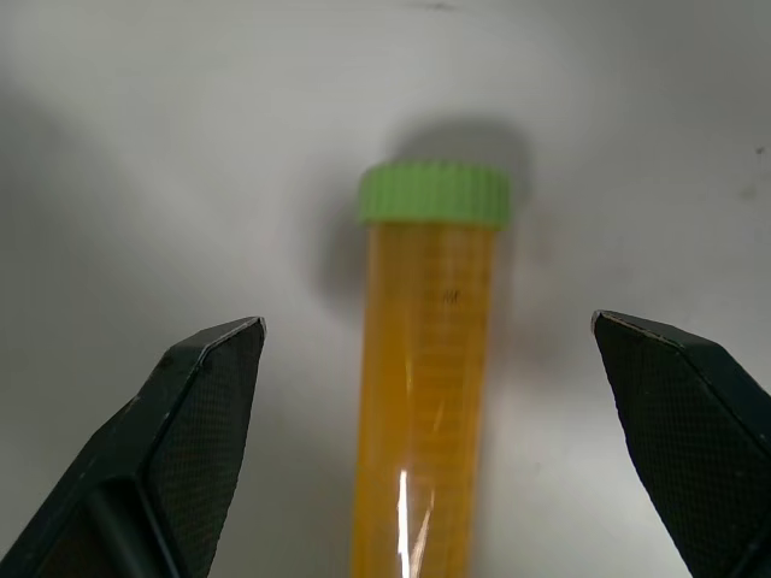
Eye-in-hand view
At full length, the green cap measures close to 3 cm.
